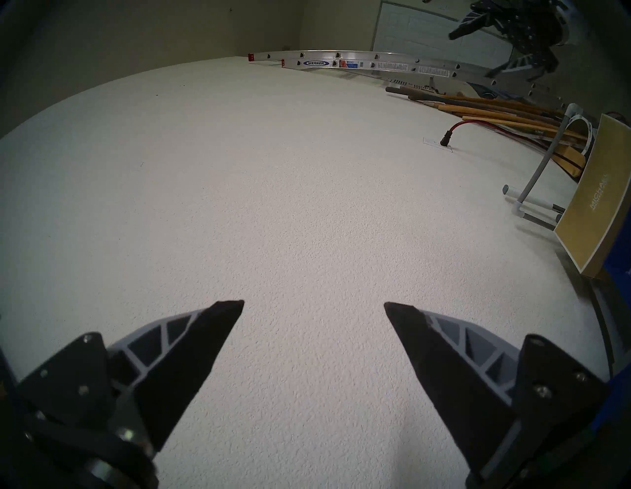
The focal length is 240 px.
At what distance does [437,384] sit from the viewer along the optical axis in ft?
0.230

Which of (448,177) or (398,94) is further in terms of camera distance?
(398,94)

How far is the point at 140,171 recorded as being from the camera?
1.584ft

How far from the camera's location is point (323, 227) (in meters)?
0.421

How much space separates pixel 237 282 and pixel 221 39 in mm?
2723

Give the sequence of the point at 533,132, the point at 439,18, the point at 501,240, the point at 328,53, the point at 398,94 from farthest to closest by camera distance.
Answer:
the point at 439,18 → the point at 328,53 → the point at 398,94 → the point at 533,132 → the point at 501,240

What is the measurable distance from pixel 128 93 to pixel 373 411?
1.525 meters

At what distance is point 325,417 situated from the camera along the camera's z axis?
21.6 centimetres

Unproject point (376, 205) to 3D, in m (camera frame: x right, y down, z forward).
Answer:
(0.131, -0.077, 0.495)

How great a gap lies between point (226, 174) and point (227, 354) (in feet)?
1.268

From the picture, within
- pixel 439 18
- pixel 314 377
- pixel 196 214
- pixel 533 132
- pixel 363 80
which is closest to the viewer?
pixel 314 377

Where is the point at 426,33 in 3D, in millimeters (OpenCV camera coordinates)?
(1608, -3006, 2872)

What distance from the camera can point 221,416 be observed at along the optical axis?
0.204 metres

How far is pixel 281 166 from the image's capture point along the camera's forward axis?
0.564 m

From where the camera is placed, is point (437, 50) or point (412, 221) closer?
point (412, 221)

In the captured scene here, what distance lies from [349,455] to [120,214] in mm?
481

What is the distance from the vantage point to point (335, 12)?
3.092 m

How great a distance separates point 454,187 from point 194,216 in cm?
63.3

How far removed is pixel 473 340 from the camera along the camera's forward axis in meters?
0.070

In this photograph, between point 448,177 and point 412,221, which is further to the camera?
point 448,177

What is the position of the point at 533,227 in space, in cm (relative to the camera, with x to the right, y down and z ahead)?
(56.3, -4.0, 53.6)

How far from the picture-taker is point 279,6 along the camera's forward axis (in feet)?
8.368

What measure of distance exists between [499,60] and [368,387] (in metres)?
4.526
